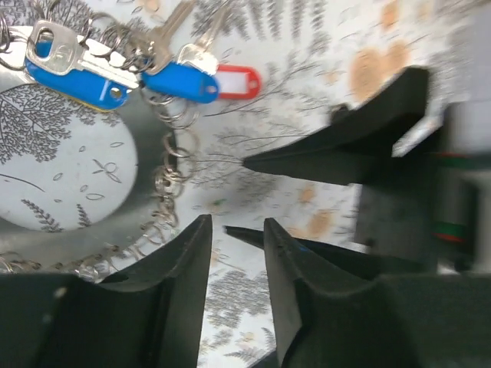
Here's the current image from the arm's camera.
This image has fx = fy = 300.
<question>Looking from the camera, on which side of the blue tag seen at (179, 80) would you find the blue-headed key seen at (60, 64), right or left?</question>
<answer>left</answer>
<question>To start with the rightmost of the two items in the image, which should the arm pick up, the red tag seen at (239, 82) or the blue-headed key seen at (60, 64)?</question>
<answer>the red tag</answer>
